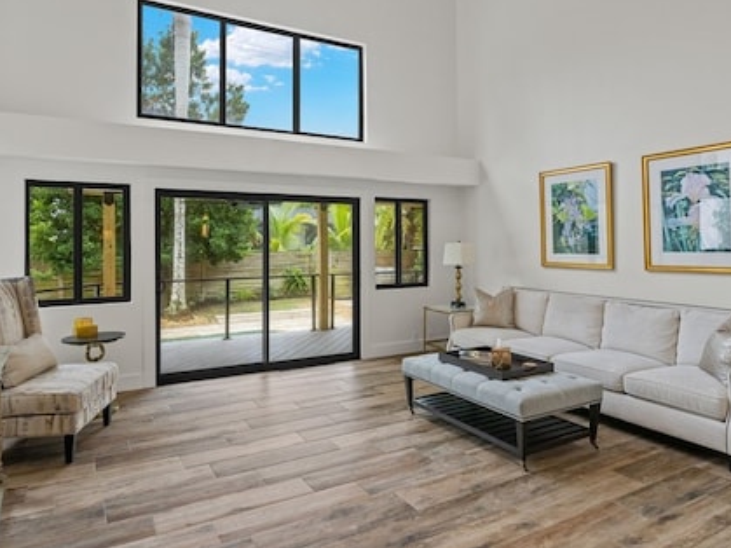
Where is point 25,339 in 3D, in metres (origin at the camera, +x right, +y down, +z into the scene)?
(-2.45, 0.46, 3.62)

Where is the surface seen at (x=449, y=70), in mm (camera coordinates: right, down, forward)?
(1116, -2740, 6773)

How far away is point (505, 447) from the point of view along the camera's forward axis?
11.0ft

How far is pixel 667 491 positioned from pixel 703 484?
27 cm

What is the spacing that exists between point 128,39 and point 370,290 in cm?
372

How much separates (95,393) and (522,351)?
11.3 ft

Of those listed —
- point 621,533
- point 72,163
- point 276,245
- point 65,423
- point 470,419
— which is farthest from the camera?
point 276,245

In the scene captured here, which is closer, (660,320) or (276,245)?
(660,320)

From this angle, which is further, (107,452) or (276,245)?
(276,245)

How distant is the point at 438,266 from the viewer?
21.9 ft

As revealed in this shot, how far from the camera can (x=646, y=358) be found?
13.8 feet

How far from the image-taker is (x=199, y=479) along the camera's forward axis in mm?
3054

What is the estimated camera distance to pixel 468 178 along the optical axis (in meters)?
6.39

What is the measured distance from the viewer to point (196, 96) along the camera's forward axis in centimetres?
530

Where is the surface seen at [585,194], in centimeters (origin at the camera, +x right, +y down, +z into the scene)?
(221, -81, 521)

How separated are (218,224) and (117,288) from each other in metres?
1.18

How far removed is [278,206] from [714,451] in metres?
4.34

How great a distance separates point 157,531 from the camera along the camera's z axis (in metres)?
2.51

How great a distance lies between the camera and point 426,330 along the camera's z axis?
657 cm

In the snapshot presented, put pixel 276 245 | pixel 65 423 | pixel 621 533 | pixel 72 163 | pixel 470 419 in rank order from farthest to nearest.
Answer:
pixel 276 245 → pixel 72 163 → pixel 470 419 → pixel 65 423 → pixel 621 533

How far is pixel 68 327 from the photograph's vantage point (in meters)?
4.58

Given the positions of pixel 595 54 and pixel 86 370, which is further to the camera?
pixel 595 54

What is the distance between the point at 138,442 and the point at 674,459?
11.7 ft
